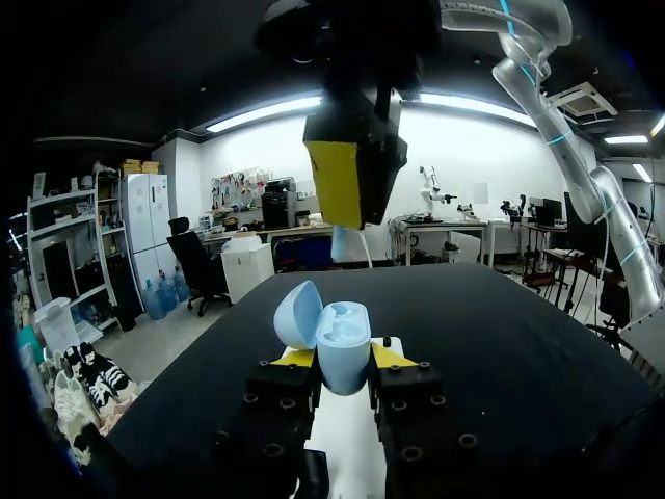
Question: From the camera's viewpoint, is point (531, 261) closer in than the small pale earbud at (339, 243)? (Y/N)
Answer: N

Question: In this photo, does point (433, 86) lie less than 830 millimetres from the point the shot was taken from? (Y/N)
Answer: N

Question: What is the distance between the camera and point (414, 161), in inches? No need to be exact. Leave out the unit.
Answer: 110

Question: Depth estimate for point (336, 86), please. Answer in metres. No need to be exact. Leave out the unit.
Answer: 0.06

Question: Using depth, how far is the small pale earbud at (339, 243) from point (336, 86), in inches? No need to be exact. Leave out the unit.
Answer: 3

